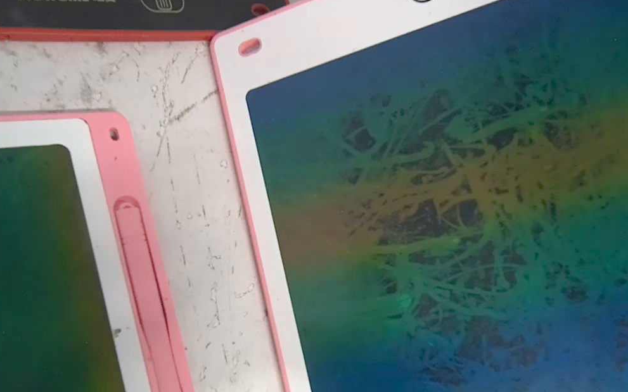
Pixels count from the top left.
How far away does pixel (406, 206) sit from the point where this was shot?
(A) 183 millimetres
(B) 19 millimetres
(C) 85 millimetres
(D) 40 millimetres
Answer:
A
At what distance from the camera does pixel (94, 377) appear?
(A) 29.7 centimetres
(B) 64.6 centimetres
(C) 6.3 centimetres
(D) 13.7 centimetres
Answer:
D
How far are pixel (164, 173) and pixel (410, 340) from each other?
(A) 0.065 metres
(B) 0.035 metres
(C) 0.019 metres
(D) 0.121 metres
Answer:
D
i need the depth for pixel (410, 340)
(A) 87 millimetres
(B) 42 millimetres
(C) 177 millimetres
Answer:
C
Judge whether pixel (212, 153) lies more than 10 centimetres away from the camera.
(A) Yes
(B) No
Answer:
A
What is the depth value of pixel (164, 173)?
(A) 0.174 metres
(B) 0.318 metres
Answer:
A
